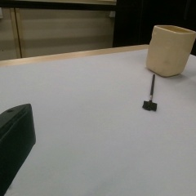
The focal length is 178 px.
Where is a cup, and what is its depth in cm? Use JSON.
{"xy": [171, 50], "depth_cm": 40.3}
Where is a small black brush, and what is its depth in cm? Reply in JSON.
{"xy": [150, 96], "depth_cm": 35.0}
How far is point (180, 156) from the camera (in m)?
0.232
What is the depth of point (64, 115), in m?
0.279
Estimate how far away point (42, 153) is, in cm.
21.3
